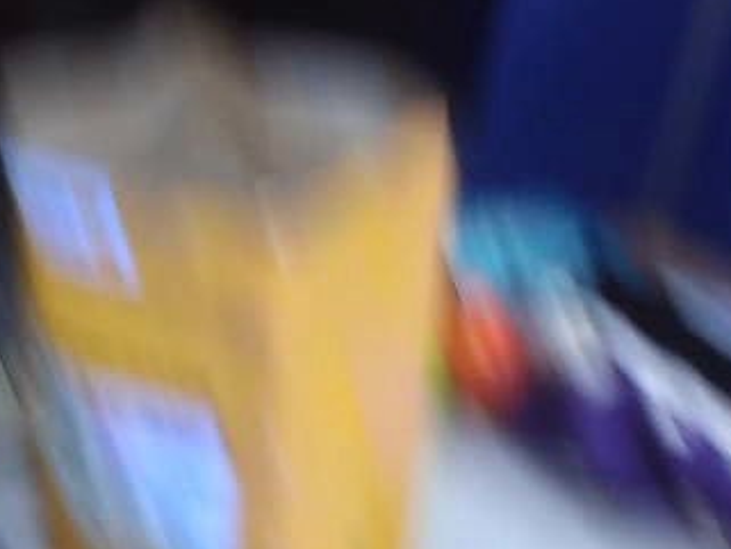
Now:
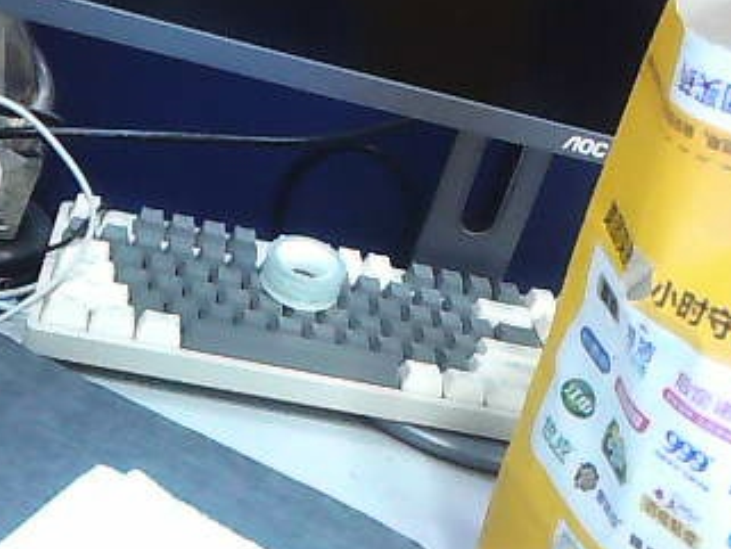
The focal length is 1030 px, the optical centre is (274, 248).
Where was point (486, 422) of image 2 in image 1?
hidden
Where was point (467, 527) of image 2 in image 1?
hidden
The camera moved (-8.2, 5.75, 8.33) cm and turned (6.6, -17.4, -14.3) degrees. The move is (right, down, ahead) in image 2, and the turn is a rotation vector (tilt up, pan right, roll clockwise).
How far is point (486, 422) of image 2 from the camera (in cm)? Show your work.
Match in image 1: hidden, so can't triangulate
Estimated depth ≈ 54.7 cm
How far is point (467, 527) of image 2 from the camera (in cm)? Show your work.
Match in image 1: hidden, so can't triangulate
Estimated depth ≈ 49.6 cm
